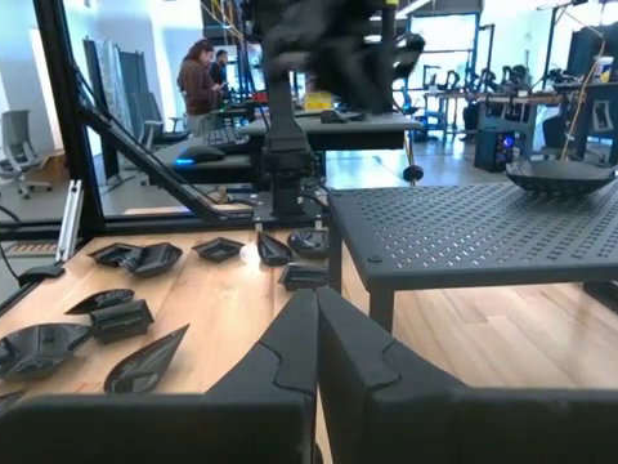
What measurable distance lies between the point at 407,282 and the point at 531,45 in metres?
5.349

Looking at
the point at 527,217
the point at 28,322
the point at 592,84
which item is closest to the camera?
the point at 527,217

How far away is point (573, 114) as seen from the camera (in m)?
4.143

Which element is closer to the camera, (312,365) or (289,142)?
(312,365)

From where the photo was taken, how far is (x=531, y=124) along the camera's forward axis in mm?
4370

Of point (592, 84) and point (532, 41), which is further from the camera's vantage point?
point (532, 41)

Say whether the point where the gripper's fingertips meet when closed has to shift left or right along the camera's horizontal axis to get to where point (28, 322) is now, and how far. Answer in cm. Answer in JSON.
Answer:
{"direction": "left", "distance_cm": 33.1}

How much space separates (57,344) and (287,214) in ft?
1.479

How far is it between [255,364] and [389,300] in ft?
0.685

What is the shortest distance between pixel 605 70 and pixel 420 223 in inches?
195.63

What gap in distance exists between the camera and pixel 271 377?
6.1 centimetres

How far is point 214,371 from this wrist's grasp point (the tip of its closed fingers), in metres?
0.306

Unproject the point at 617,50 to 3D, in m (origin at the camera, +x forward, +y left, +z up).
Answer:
(4.391, -3.060, 1.802)

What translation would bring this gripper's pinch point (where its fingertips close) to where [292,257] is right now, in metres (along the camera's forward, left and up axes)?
(0.514, 0.027, -0.018)

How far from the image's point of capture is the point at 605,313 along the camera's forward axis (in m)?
0.472

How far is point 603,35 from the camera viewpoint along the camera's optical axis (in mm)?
4258

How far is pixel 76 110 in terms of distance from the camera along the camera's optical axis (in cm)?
67.1

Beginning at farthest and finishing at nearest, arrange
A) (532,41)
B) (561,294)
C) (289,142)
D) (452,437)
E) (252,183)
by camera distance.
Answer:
(532,41) → (252,183) → (289,142) → (561,294) → (452,437)

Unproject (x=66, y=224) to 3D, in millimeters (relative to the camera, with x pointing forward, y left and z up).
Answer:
(672, 409, 12)

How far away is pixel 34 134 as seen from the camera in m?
4.091

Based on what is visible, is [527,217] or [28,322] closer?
[527,217]

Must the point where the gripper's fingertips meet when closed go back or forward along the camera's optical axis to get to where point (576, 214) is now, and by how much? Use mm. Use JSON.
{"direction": "forward", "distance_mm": 252}

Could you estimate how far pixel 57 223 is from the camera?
772 millimetres

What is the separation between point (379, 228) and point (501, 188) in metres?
0.183

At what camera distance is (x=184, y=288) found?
544 millimetres

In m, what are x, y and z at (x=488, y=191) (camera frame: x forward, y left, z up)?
(0.440, -0.182, 0.041)

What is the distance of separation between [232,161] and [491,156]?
160.24 inches
